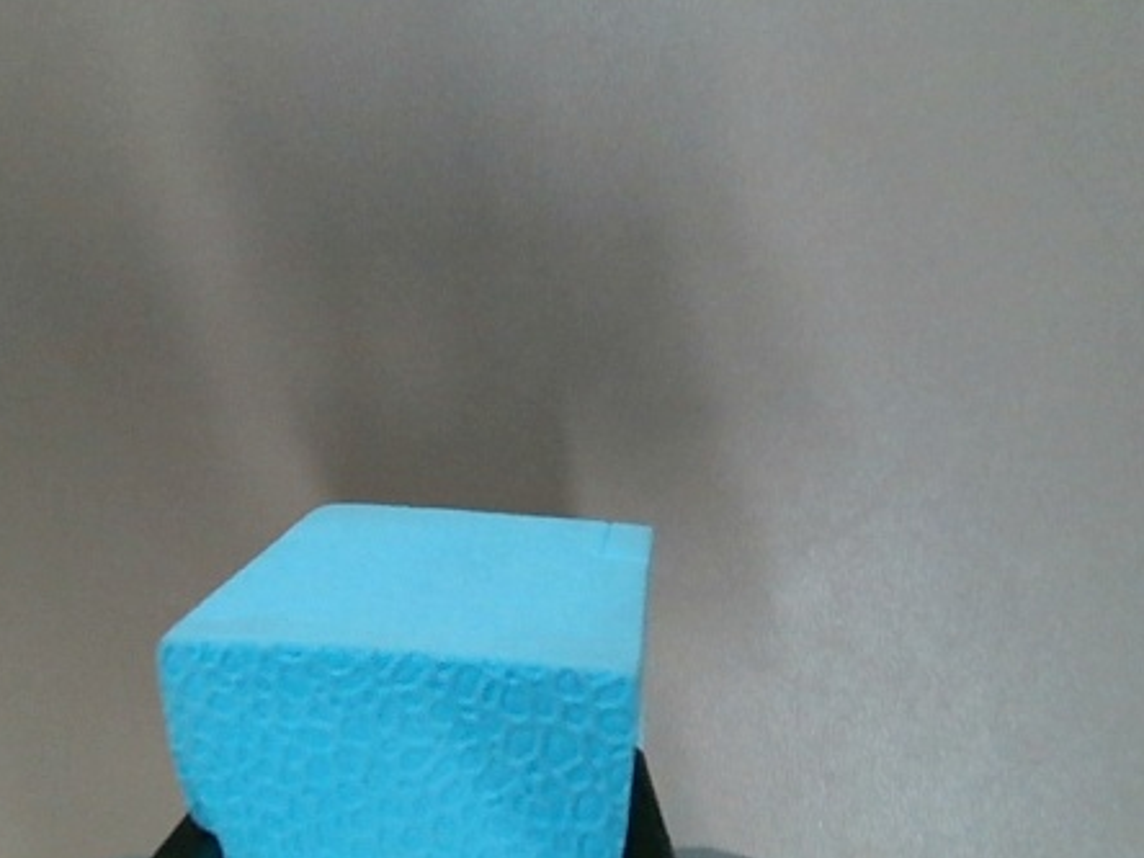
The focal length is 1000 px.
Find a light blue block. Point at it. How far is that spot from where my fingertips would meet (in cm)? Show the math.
Where the fingertips would meet: pixel (435, 792), depth ≈ 16.4 cm
Light blue block: pixel (400, 702), depth ≈ 11.9 cm
Ahead = object depth - fingertip depth = 11.9 - 16.4 = -4.5 cm
Right of the fingertips ≈ -0.1 cm
Down from the fingertips ≈ -2.7 cm
Total distance = √(ahead² + right² + down²) = √((-4.5)² + (-0.1)² + (-2.7)²) = 5.2 cm
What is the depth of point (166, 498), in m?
0.283
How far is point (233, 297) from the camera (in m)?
0.278
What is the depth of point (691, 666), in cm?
25.6
